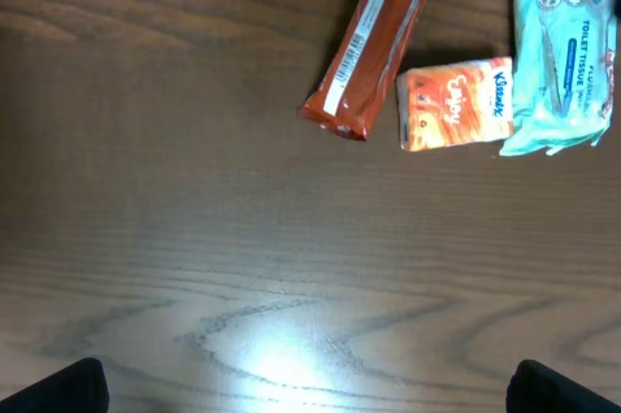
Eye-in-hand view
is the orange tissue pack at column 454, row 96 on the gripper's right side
yep
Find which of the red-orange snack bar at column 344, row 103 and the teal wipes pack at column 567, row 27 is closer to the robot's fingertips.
the red-orange snack bar
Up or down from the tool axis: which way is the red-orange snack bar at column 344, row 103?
up
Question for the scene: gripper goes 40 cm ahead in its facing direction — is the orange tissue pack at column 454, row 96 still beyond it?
nope
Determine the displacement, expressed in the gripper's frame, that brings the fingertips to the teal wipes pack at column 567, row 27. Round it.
right by 16 cm / up by 7 cm / forward by 22 cm
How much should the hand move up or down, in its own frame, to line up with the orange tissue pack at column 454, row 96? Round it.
up by 3 cm
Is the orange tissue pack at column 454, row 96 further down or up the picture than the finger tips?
up
